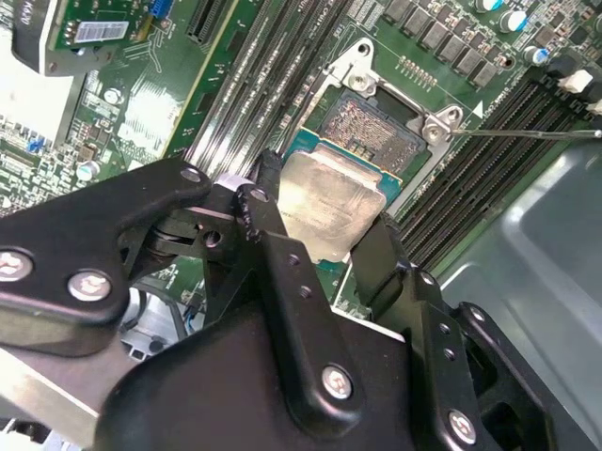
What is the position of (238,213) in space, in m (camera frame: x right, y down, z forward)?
(-0.017, -0.003, 0.105)

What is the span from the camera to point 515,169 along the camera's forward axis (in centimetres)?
19.8

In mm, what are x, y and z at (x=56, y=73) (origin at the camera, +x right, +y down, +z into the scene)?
(-82, -51, 125)

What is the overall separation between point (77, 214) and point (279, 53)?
132mm

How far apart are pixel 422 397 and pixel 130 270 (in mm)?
70

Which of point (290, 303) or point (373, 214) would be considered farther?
point (373, 214)

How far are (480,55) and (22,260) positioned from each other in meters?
0.19

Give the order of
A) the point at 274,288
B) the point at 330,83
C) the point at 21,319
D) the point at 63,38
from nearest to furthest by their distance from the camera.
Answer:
the point at 21,319, the point at 274,288, the point at 63,38, the point at 330,83

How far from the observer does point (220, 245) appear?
106 millimetres

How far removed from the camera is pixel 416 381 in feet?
0.25

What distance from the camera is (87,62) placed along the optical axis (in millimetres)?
139

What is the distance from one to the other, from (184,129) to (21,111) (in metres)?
0.09

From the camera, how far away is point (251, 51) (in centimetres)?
17.2

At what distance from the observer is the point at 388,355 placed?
8.3cm

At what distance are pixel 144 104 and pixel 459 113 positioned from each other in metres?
0.16

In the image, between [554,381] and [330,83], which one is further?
[330,83]

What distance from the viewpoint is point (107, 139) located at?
19.6 cm

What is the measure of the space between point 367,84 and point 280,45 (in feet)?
0.14

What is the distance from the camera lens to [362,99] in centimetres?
18.1

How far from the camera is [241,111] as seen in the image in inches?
7.28

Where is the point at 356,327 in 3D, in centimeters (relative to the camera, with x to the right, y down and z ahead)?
(1.3, 2.4, 8.6)

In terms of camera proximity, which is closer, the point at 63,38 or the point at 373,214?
the point at 63,38

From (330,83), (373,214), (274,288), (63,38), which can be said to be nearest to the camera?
(274,288)
